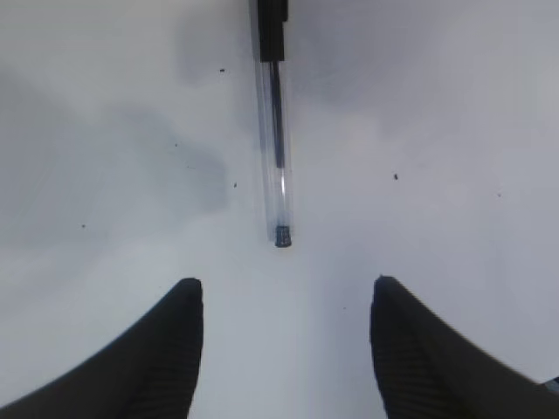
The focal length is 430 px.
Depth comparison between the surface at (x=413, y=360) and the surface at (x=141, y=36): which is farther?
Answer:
The surface at (x=141, y=36) is the farther one.
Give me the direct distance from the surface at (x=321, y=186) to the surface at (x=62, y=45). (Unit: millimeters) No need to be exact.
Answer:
Approximately 125 millimetres.
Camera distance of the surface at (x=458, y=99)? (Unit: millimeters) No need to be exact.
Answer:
I'd say 202 millimetres.
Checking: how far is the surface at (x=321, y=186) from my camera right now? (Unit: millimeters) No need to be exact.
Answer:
It's 203 millimetres away.
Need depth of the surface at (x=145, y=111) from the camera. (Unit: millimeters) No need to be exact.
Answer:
Maybe 186 millimetres.
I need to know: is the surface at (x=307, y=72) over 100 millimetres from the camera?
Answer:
yes
